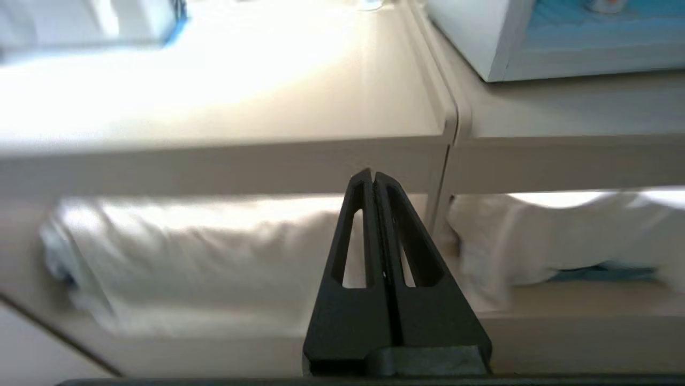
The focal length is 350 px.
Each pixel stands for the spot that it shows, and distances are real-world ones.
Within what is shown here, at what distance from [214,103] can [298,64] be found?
15.6cm

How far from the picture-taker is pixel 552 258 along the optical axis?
2.433ft

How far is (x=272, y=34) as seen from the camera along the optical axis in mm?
665

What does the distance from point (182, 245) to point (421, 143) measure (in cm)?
57.7

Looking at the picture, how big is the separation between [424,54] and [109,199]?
49.3 cm

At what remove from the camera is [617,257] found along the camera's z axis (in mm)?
755

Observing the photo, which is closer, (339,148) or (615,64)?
(339,148)

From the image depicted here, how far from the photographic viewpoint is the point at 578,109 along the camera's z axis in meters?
0.441

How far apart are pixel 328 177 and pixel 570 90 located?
0.348 m

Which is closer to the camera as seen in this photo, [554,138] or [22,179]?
[554,138]

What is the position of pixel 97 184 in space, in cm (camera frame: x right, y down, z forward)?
(-32.4, -1.6, 46.2)

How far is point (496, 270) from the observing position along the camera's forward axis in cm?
76.0

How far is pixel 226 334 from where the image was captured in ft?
2.559

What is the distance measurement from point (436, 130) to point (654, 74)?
0.349 metres

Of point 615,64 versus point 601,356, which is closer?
point 615,64

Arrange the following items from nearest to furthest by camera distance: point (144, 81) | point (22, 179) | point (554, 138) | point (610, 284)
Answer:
1. point (554, 138)
2. point (22, 179)
3. point (144, 81)
4. point (610, 284)

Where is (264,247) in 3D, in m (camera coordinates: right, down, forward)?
(-0.164, 0.106, 0.737)

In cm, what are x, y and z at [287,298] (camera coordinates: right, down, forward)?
(-12.3, 22.7, 78.1)

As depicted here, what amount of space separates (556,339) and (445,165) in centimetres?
66.5

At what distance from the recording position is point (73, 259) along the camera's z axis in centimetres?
77.0

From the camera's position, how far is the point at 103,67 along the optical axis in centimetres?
58.7

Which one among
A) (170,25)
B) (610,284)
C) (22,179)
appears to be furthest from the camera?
(610,284)

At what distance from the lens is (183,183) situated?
0.460 m
